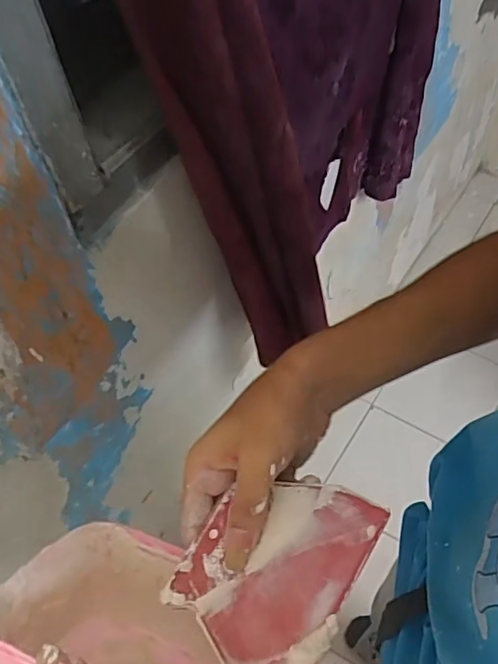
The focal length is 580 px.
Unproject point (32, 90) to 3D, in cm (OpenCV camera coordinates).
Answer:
(-14.5, -16.1, 44.3)

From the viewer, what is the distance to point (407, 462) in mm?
782

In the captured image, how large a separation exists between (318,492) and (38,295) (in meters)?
0.308

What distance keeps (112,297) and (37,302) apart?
0.114 meters

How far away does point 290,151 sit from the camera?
1.722ft

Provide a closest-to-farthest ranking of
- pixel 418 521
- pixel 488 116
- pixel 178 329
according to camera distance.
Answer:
pixel 418 521, pixel 178 329, pixel 488 116

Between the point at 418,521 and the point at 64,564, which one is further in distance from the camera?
the point at 418,521

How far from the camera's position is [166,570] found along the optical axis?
0.383 m

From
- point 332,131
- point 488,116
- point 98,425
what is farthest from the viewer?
point 488,116

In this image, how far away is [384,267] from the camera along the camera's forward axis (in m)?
1.504

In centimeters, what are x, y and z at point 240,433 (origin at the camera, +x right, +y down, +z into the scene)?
(-0.5, 6.3, 34.9)

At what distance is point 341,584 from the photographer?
0.304 m

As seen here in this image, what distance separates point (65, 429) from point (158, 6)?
15.26 inches

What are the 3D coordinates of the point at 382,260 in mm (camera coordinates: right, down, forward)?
(341, -174, 1470)

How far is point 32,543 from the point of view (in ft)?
2.103

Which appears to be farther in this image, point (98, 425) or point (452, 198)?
point (452, 198)

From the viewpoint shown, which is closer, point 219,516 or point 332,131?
point 219,516

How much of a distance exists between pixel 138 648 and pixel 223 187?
417 mm

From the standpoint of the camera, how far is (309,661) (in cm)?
28.6

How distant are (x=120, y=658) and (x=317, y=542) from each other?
0.166m

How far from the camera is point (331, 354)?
373 millimetres

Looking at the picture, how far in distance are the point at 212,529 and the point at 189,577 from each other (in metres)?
0.033

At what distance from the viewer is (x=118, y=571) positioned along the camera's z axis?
0.400 m
